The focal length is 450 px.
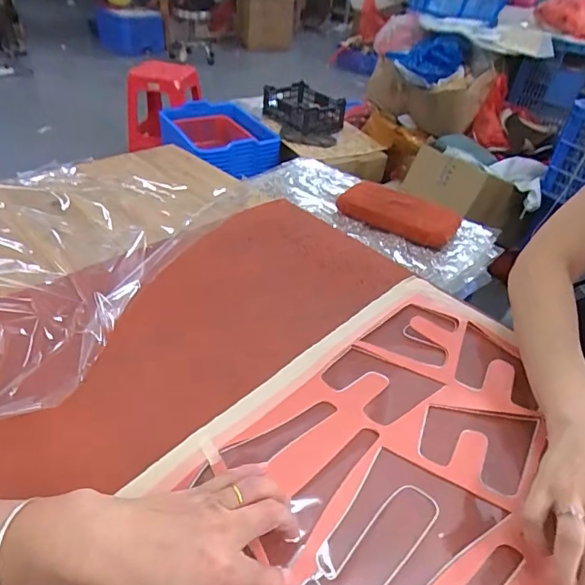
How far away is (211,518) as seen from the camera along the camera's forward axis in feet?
0.998

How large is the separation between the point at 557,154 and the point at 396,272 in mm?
1189

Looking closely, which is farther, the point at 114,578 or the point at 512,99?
the point at 512,99

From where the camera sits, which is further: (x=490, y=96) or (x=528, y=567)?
(x=490, y=96)

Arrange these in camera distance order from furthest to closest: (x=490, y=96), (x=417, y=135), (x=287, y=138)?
(x=287, y=138)
(x=417, y=135)
(x=490, y=96)

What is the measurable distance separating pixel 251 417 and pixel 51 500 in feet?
0.630

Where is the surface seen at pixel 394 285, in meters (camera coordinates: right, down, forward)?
(0.141, -0.010, 0.629)

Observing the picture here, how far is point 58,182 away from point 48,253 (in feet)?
0.804

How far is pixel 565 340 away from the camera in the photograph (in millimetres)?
493

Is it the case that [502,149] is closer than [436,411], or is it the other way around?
[436,411]

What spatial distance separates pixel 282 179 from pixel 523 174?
0.931 m

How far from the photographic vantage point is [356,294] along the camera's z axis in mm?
612

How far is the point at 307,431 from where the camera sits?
0.438m

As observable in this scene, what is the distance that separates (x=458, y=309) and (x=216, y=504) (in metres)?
0.404

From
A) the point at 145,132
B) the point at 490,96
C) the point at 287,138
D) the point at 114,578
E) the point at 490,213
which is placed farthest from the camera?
the point at 145,132

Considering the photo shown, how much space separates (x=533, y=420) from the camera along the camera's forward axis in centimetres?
46.9

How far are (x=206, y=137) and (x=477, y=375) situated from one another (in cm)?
227.0

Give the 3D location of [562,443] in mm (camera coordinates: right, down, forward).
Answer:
(232, 130, 390)

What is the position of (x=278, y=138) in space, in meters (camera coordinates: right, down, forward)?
(-0.064, -0.694, 2.049)

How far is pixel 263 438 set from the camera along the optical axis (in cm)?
43.0

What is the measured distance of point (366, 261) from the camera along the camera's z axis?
67.7cm

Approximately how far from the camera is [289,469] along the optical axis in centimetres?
40.4

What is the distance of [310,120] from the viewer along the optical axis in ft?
6.808
